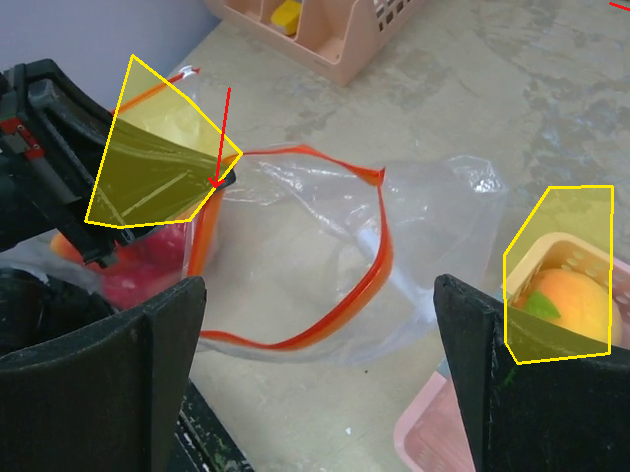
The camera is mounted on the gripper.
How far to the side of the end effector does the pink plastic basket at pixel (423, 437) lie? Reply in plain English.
From here, 9.0cm to the right.
